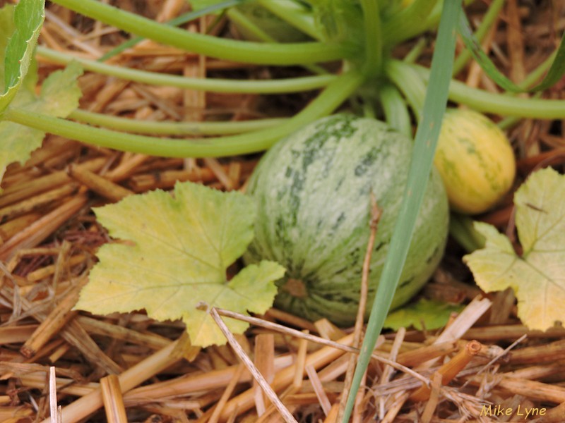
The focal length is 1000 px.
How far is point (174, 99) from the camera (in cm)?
88.5
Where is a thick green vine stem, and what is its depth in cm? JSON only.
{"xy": [203, 143], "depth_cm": 74.7}
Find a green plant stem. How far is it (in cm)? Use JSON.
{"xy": [191, 82], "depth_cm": 80.6}
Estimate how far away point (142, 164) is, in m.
0.824
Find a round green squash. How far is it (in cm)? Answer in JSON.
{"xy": [339, 216], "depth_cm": 70.5}
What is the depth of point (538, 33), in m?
0.920
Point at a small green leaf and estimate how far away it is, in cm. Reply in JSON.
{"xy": [181, 260], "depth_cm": 68.8}
